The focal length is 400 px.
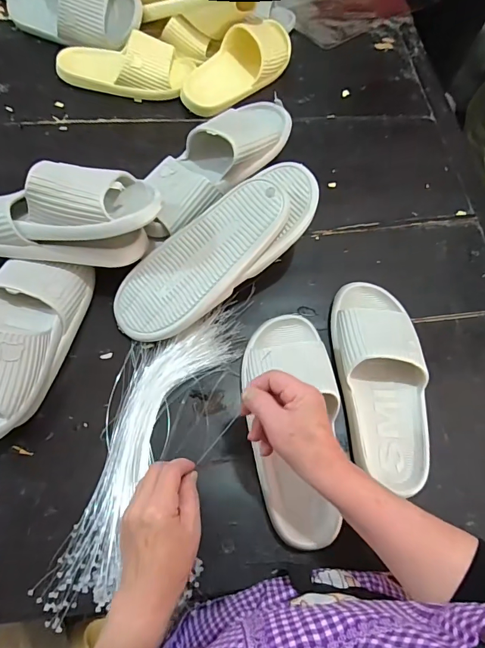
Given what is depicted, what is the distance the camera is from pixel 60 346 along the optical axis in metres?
0.49

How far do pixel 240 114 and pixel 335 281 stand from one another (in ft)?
0.94

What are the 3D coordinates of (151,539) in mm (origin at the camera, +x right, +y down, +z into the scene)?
(-78, 185, 344)

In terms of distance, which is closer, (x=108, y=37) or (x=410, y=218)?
(x=410, y=218)

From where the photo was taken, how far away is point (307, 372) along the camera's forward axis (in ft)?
1.55

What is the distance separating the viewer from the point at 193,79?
0.70 metres

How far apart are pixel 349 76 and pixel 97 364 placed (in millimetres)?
719

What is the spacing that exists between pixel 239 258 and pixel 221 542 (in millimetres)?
321

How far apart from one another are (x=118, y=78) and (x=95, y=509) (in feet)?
2.29

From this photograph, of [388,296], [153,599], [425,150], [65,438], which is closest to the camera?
[153,599]

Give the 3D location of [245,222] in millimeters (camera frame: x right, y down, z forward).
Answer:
(4, -123, 486)

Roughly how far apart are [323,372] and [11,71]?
0.80 m

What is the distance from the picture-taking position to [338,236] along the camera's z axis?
1.990 feet

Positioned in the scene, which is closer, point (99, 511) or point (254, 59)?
point (99, 511)

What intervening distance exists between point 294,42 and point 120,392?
77.1 cm

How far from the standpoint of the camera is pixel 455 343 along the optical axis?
1.814ft

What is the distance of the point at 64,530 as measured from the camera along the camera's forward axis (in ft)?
1.41

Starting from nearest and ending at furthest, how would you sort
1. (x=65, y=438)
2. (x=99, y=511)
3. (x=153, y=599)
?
(x=153, y=599), (x=99, y=511), (x=65, y=438)

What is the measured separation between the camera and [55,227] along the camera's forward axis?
1.532 feet

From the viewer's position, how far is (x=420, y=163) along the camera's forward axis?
2.268ft

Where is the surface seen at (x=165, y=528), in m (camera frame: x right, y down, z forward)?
(-0.066, 0.176, 0.344)

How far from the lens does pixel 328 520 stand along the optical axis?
421mm
